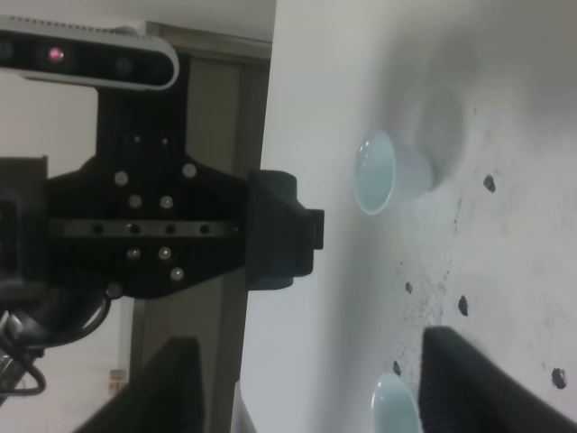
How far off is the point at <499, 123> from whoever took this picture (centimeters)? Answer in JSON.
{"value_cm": 31.6}
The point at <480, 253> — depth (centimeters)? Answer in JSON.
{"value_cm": 32.7}
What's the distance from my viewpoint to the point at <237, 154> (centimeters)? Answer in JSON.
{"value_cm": 110.3}
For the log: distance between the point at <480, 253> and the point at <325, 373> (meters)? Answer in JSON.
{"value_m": 0.252}
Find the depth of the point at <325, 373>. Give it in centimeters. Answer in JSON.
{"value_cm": 52.9}
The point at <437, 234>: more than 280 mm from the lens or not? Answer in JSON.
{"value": true}
